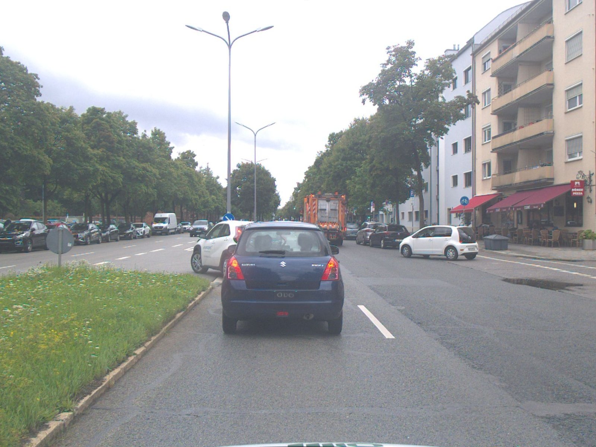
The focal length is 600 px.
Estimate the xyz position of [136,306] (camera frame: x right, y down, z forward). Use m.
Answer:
(-2.27, 1.11, 8.47)

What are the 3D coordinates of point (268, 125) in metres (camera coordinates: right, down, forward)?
(-2.89, -9.09, 58.45)

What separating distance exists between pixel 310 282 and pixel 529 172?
34545mm

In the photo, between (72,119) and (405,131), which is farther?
(72,119)

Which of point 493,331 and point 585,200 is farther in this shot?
point 585,200

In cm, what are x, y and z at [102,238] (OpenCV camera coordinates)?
(-1480, 108, 4581)

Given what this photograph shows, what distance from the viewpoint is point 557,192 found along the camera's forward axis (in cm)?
3340

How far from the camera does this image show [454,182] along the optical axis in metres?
56.7

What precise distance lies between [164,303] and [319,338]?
2.50 metres

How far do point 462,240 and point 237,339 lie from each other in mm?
19470

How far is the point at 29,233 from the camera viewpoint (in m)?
33.0

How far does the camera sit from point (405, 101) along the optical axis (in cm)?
3542

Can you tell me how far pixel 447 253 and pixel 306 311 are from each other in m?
19.4

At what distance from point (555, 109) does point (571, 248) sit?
9015 millimetres

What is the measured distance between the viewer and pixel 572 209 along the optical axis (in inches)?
1532

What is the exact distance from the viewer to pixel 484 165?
160ft

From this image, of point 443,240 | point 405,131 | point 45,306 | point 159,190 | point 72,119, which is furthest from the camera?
point 159,190

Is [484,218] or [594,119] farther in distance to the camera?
[484,218]

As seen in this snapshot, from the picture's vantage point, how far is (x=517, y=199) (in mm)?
38392

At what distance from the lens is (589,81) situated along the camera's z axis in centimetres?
3216

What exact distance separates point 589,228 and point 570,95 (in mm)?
7931

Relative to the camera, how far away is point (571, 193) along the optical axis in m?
31.8

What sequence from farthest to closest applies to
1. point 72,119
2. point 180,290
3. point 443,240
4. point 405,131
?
point 72,119 > point 405,131 > point 443,240 > point 180,290
